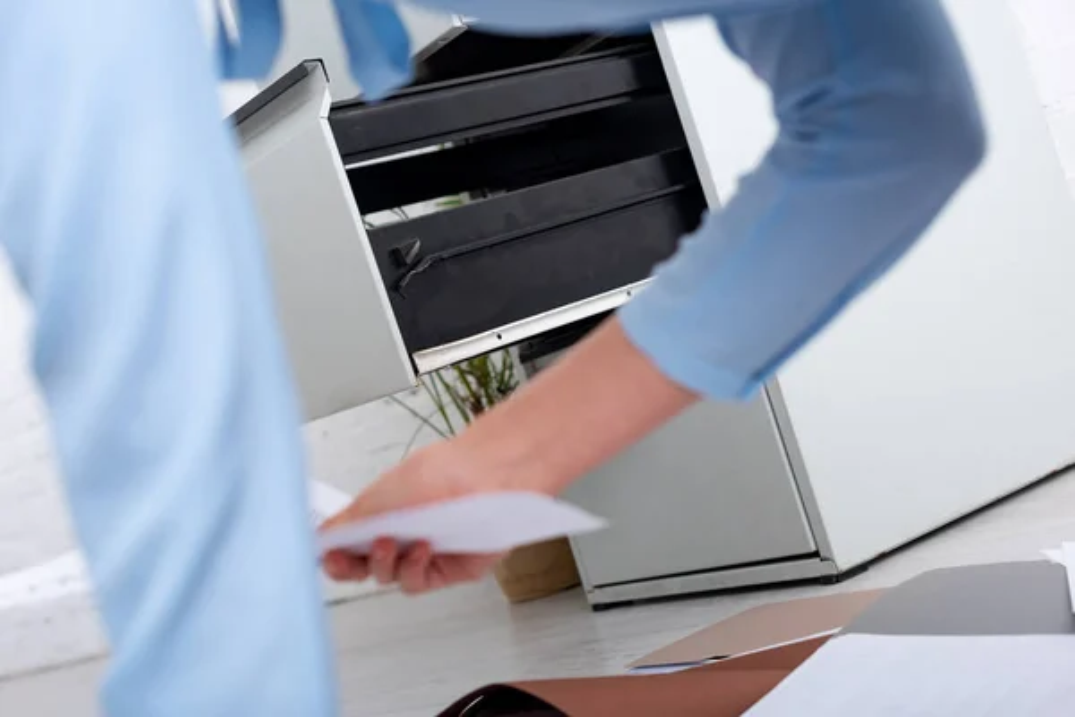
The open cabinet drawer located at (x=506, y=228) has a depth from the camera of 2.11 metres.
